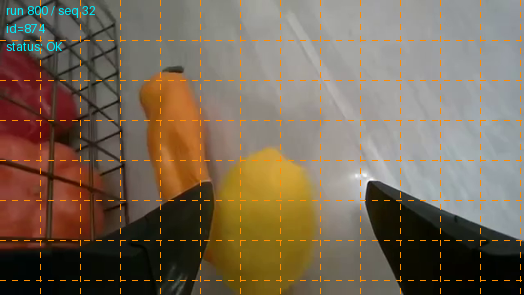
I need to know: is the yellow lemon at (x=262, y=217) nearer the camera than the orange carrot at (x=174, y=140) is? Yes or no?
yes
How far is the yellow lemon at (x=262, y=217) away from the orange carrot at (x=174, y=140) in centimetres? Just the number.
7.2
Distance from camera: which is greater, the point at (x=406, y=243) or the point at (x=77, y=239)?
point at (x=77, y=239)
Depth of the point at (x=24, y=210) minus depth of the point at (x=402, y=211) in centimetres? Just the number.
4.8
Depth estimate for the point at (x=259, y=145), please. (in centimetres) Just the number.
16.9
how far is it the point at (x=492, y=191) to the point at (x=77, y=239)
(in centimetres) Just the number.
21.8
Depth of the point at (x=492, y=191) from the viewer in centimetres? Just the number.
12.9
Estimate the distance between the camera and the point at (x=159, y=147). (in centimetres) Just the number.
15.1
